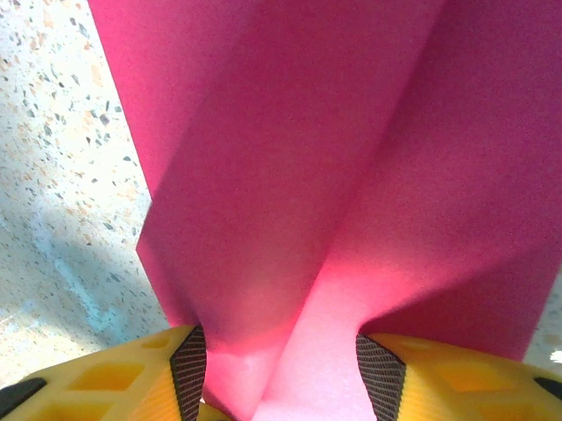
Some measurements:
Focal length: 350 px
- distance from camera to point (x=150, y=325): 14.1 centimeters.
- estimated 3D distance, point (x=180, y=198) to point (x=62, y=41): 5.0 centimeters.
- estimated 3D distance, point (x=310, y=203) to point (x=98, y=32): 6.2 centimeters.
- distance between point (x=323, y=197) and point (x=310, y=253): 1.5 centimeters.
- point (x=62, y=41) camera distance: 8.7 centimeters.
- camera range to point (x=180, y=198): 8.7 centimeters.
- depth to point (x=310, y=253): 7.9 centimeters.
